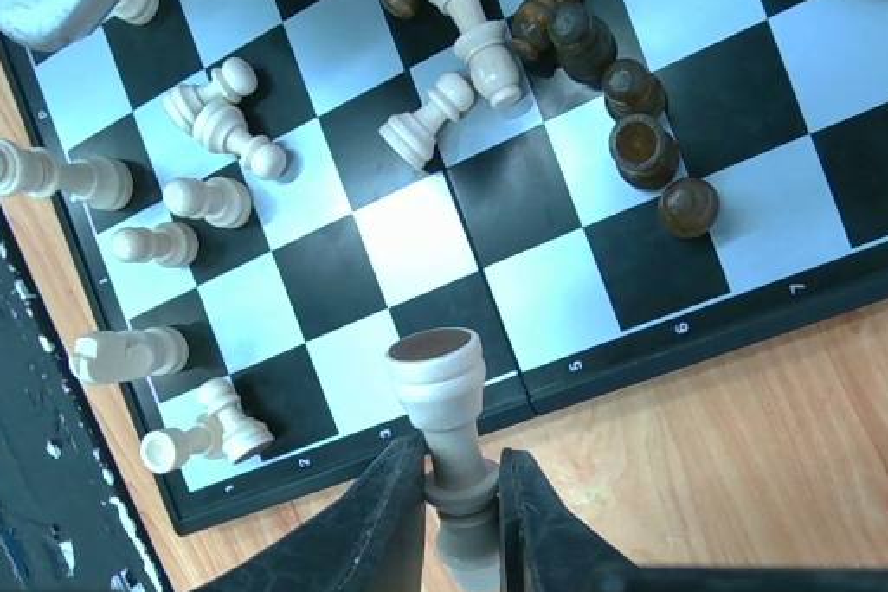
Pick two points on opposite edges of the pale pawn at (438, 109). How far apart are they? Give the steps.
True size ≈ 2.7 cm
Edges: (398, 151), (466, 82)
Size in pixels = √((466 − 398)² + (151 − 82)²) = 97 px
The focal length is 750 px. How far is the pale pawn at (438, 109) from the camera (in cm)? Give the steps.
Distance from the camera = focal length × true size ÷ size in pixels = 750 × 2.7 ÷ 97 = 20.9 cm
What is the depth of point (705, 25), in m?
0.20
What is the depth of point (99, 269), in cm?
26.1
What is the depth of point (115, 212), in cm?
25.6
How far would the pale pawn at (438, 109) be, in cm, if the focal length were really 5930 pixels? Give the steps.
Distance from the camera = focal length × true size ÷ size in pixels = 5930 × 2.7 ÷ 97 = 165.1 cm
